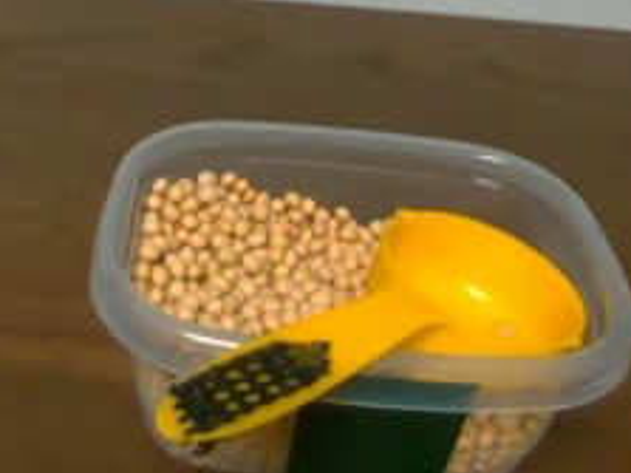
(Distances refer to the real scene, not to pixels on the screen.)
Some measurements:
Query: How far off is pixel x=309, y=448 from pixel x=131, y=310?
Result: 7.3 centimetres
Query: Looking at this photo, what's the depth of pixel x=423, y=276?
Result: 30.4 centimetres
Query: What is the depth value of pixel x=332, y=233?
Result: 32.9 centimetres
Query: What distance is pixel x=309, y=448 from the camera at?
Result: 28.4 centimetres
Query: What distance separates pixel x=18, y=236 from the camera?
Result: 37.7 centimetres
